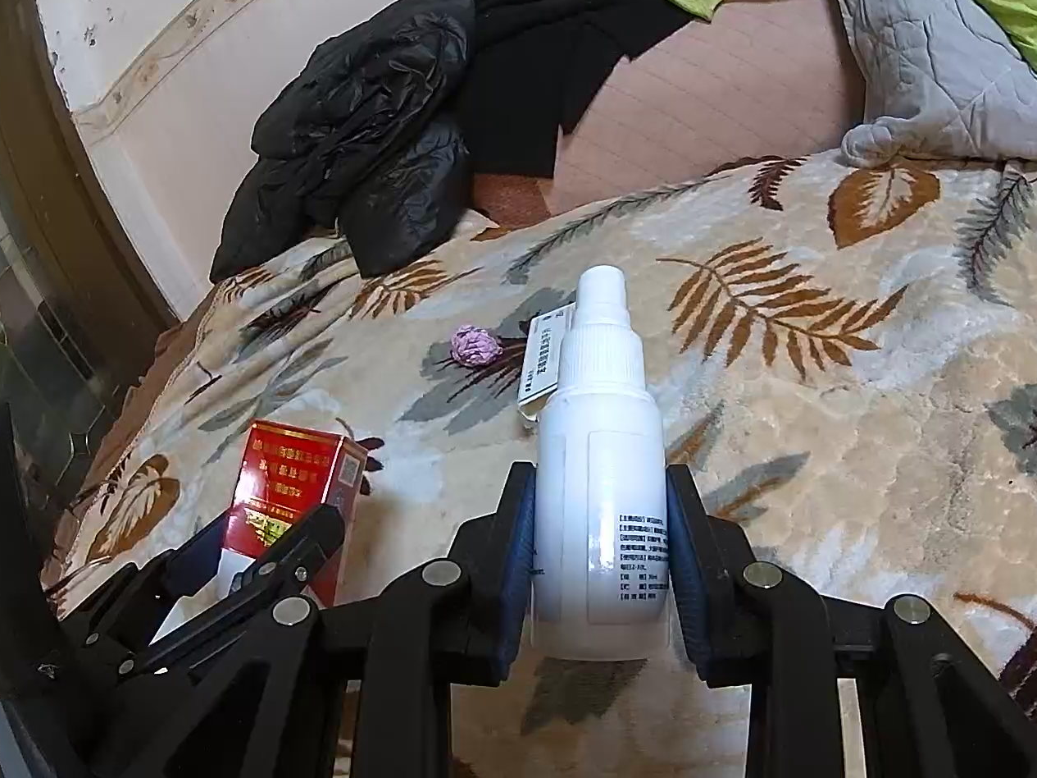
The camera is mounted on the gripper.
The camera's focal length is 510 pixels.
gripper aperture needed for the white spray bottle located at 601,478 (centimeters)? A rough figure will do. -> 3cm
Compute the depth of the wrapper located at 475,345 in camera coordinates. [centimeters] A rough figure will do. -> 33cm
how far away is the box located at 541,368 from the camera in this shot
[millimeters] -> 271mm
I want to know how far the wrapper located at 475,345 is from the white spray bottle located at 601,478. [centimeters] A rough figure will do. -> 24cm
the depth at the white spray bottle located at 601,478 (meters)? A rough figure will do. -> 0.10m
